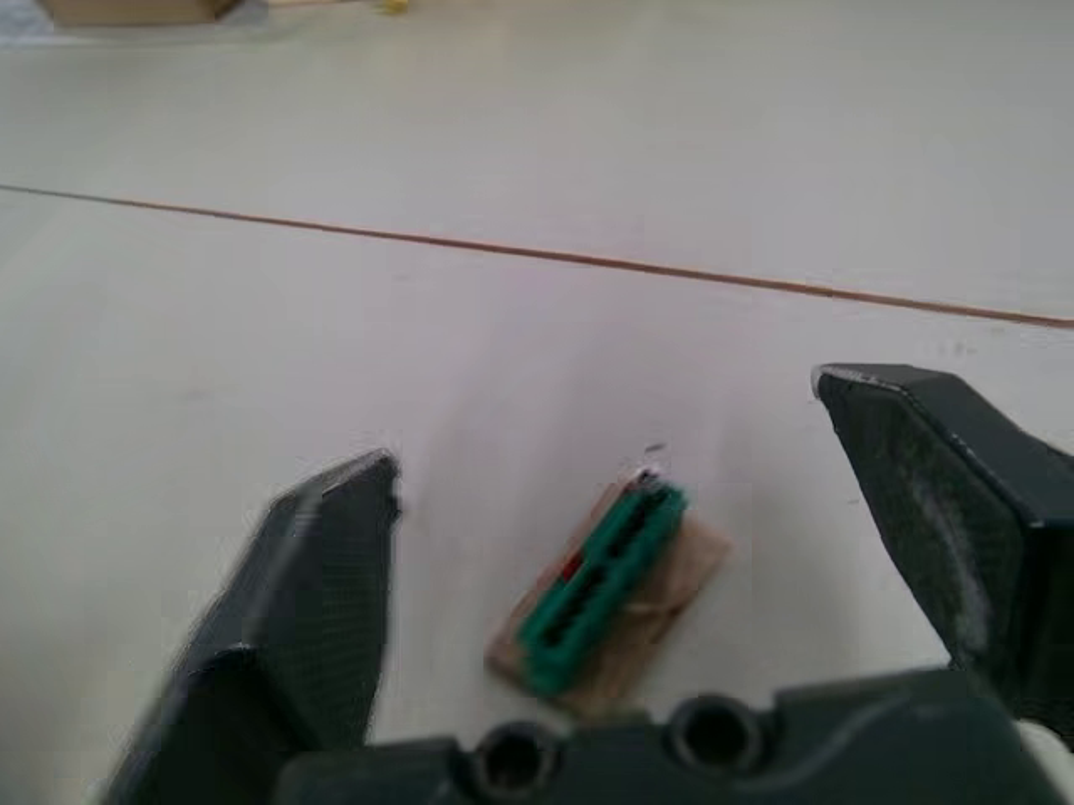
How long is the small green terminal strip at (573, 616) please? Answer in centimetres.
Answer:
4.5
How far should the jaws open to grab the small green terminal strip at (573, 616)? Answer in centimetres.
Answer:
1.2
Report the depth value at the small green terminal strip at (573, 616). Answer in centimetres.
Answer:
11.9
